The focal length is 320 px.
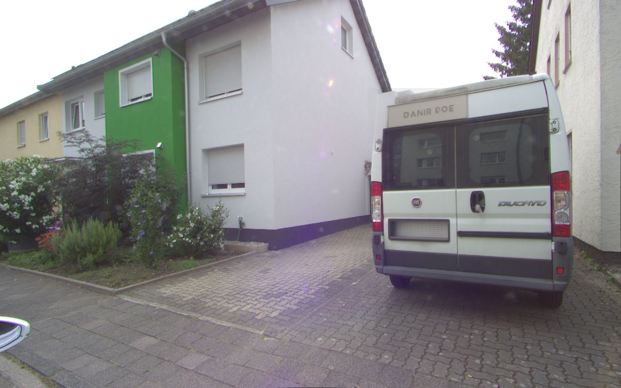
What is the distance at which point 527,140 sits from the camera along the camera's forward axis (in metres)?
3.15

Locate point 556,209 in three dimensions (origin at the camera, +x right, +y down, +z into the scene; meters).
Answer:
(2.34, 0.09, 3.03)

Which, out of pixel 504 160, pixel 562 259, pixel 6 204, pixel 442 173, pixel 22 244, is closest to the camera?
pixel 562 259

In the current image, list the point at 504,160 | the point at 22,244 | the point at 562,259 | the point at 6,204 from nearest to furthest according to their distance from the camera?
1. the point at 562,259
2. the point at 504,160
3. the point at 6,204
4. the point at 22,244

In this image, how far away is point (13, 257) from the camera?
7.35 metres

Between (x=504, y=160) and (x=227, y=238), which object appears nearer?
(x=504, y=160)

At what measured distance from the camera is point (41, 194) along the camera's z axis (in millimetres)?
8272

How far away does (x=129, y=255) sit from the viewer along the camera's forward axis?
7080 mm

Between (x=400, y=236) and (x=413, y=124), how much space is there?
4.26 feet

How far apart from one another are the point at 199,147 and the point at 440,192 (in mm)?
7670

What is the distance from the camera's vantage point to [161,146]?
9.46 metres

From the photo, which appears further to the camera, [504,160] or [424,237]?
[424,237]

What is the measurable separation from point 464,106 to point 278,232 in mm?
5512

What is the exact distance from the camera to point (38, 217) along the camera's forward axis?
8268 mm

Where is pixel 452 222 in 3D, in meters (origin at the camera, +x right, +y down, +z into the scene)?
(1.57, 0.24, 3.51)

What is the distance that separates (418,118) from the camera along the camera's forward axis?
376cm

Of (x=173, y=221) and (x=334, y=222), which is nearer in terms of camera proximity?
(x=173, y=221)

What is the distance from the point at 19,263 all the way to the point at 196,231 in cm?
389

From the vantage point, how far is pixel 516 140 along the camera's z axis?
128 inches

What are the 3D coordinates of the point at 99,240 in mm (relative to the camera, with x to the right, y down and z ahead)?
(-4307, 796, 6476)

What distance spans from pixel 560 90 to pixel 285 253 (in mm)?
5894

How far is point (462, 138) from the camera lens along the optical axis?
3472 mm

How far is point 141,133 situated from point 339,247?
23.2 feet
